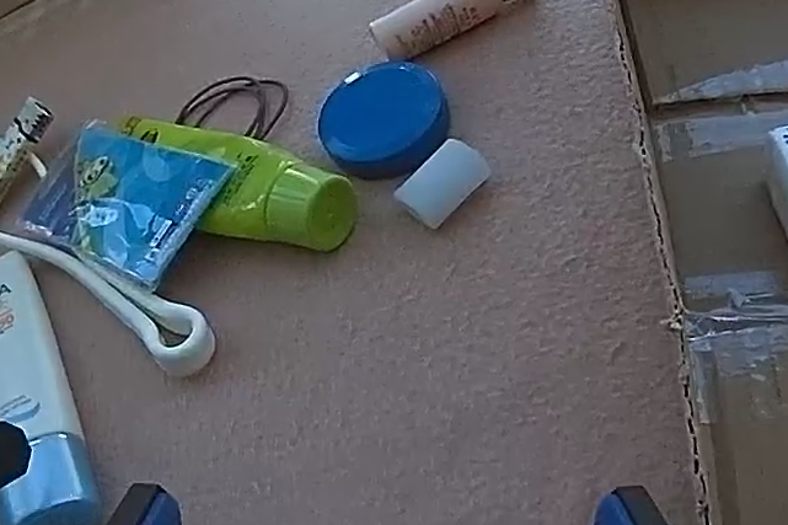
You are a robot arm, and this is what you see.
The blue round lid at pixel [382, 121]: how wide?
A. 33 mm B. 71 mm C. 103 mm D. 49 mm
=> D
